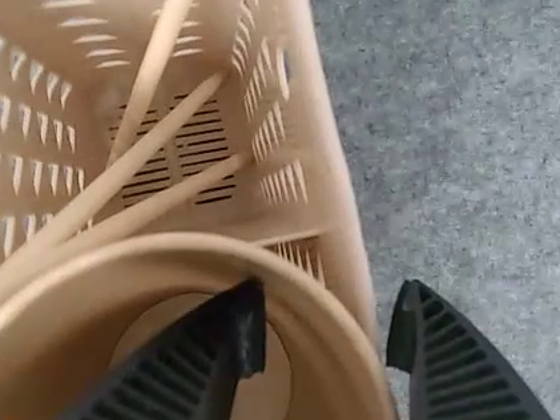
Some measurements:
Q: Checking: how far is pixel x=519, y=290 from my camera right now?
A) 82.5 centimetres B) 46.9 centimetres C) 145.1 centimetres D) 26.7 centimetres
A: D)
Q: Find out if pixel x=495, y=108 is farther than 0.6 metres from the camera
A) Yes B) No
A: B)
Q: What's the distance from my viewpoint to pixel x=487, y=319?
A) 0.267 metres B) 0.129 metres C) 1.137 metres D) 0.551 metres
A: A)
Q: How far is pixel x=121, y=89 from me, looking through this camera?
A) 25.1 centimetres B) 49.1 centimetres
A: A)
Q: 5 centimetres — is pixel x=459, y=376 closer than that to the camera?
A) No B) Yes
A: A)
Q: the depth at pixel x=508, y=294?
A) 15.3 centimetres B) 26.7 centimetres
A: B)
